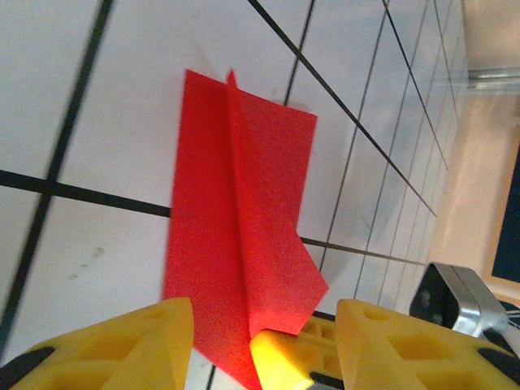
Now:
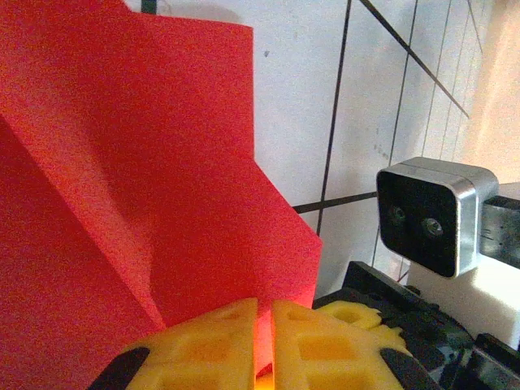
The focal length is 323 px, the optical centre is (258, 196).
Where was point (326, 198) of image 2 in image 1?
[329, 242]
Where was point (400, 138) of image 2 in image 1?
[379, 216]
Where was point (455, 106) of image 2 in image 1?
[423, 204]
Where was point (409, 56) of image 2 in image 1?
[388, 163]
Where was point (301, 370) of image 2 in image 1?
on the gripper
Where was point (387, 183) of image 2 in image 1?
moved
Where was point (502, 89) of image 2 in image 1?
[464, 197]
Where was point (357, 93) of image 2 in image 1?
[353, 181]
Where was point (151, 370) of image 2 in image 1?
on the gripper
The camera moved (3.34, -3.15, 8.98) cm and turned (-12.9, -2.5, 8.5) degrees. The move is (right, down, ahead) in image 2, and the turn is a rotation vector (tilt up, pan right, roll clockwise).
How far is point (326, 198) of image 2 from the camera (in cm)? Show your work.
In image 1: (329, 242)
Lens distortion: small
With the camera's turn undone = (329, 242) rotated by (12.9, 2.5, -8.5) degrees = (344, 157)
Parallax in y = 157 - 198 = -41 px
Pixels from centre = 157 - 196 = -39 px
Depth = (focal length × move down - pixels from centre × move ahead) / parallax = (323 × (-3.15) - (-39) × 8.98) / (-41) = (-1017.45 - (-350.22)) / (-41) = -667.23 / (-41) = 16.3 cm
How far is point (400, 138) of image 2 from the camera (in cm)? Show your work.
In image 1: (379, 216)
Lens distortion: small
With the camera's turn undone = (379, 216) rotated by (12.9, 2.5, -8.5) degrees = (394, 123)
Parallax in y = 123 - 138 = -15 px
Pixels from centre = 123 - 196 = -73 px
Depth = (focal length × move down - pixels from centre × move ahead) / parallax = (323 × (-3.15) - (-73) × 8.98) / (-15) = (-1017.45 - (-655.54)) / (-15) = -361.91 / (-15) = 24.1 cm
